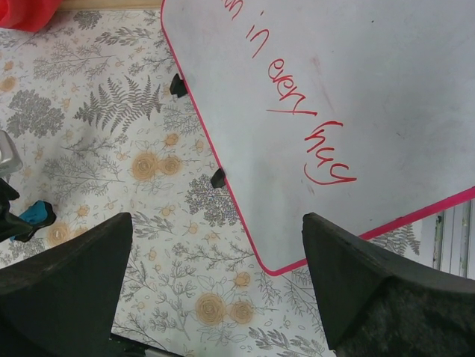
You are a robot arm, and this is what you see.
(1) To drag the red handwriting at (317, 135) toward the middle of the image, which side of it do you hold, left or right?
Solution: left
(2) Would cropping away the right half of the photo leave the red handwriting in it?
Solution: no
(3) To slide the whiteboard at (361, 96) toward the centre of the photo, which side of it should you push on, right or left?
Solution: right
